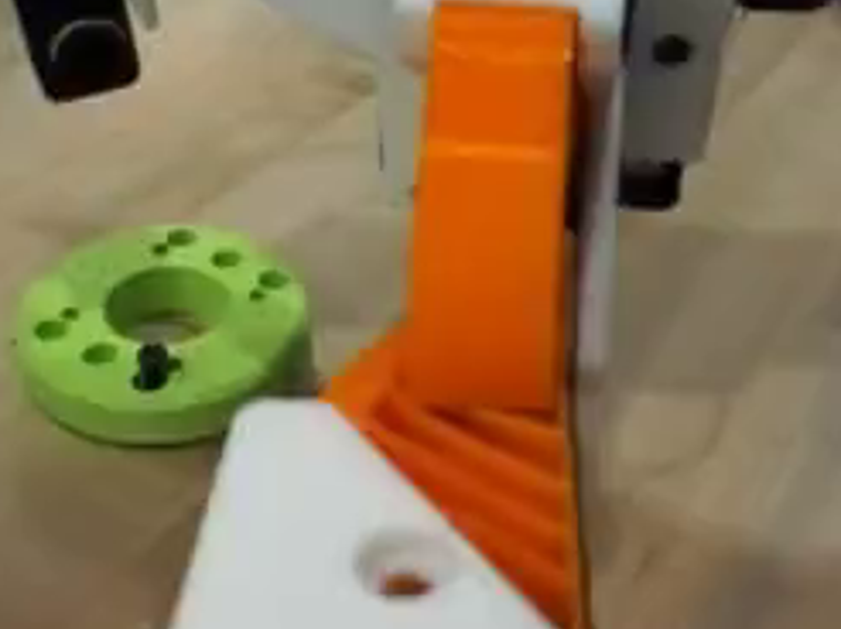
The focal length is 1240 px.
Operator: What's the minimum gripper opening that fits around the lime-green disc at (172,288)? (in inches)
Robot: Approximately 3.3 in.
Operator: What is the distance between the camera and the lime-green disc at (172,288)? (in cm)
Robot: Close to 41.0 cm.
